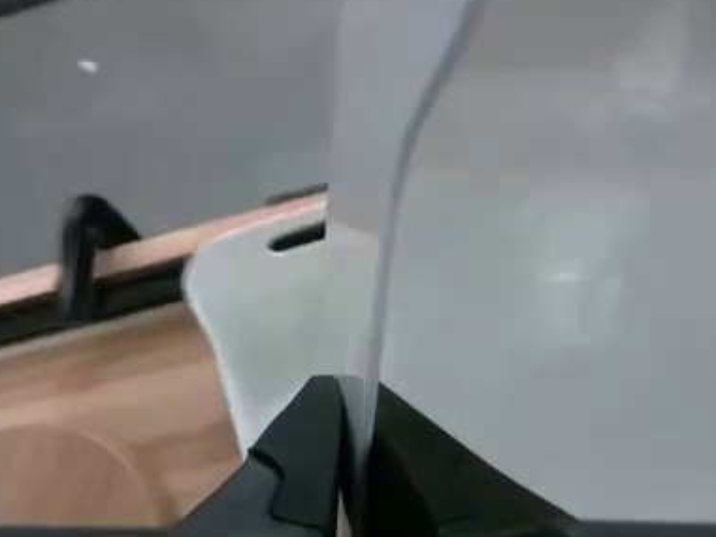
Straight-line distance, the surface at x=183, y=14 to the surface at x=113, y=87: 0.27 metres.
Looking at the surface at x=183, y=14 and the surface at x=441, y=473, the one further back is the surface at x=183, y=14.
When the surface at x=255, y=78 and the surface at x=183, y=390 are compared by distance to the camera, the closer is the surface at x=183, y=390.
The estimated depth of the surface at x=162, y=113 from the camera is 1.44 metres.
From the lens, the surface at x=140, y=481 is about 0.28 metres away.
The surface at x=113, y=87 sits 1.48 metres from the camera.
